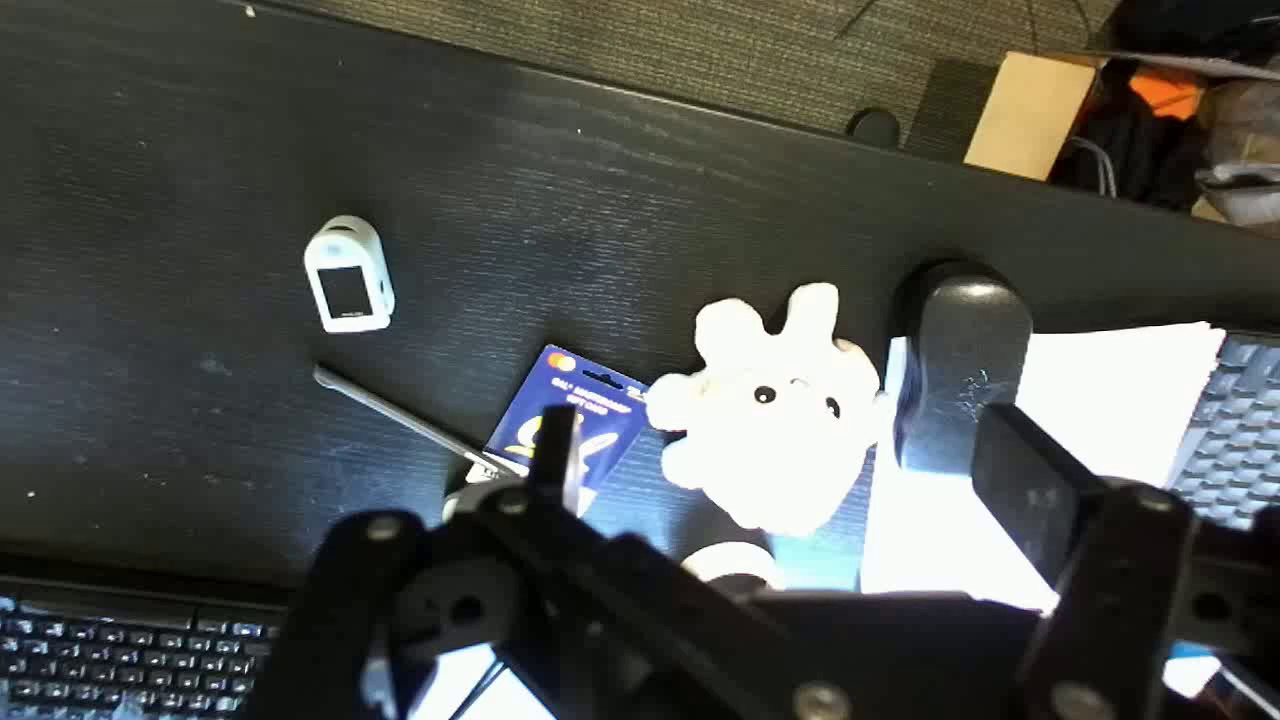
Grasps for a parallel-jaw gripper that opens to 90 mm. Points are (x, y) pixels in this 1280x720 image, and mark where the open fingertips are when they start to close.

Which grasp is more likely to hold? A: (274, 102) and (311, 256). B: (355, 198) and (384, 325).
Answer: B

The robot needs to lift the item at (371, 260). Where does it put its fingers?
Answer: [[332, 193], [383, 331]]

